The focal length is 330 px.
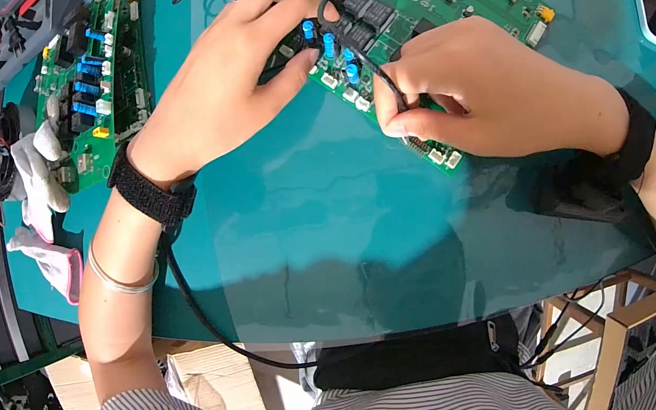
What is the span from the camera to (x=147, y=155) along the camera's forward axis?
17.2 cm

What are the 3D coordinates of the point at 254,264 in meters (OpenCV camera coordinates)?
(-0.056, 0.046, 0.243)

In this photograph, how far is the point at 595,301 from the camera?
794 mm

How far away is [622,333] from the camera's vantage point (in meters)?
0.39

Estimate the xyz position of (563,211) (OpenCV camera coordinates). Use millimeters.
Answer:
(153, 8, 174)

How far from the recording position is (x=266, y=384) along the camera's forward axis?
3.512ft

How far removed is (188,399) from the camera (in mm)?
678

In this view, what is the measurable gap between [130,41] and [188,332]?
292mm

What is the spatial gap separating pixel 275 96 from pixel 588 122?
178 mm

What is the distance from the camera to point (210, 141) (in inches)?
6.90

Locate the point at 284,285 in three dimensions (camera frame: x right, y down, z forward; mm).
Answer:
(-33, 61, 238)

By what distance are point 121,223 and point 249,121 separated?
107mm

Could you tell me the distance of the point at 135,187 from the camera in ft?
0.55

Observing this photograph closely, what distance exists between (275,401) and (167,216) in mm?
1202

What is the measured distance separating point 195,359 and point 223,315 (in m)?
0.59

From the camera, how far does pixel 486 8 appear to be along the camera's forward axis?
0.20m

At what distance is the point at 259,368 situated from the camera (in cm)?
104.3
